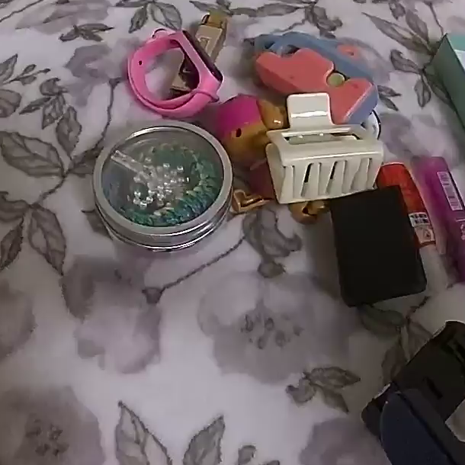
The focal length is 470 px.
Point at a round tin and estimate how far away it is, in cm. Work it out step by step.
Position in the image: (164, 184)
Opposite edges: (93, 186), (232, 186)
Size in the image = 232 − 93 = 139 px
Real size ≈ 6.9 cm
Distance = focal length × real size ÷ size in the image = 470 × 6.9 ÷ 139 = 23.3 cm
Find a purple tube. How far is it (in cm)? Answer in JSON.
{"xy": [464, 252], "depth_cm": 22.7}
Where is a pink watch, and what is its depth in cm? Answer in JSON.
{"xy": [197, 70], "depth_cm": 26.8}
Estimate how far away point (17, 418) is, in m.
0.209
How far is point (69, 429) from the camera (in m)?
0.206
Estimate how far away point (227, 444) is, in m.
0.203
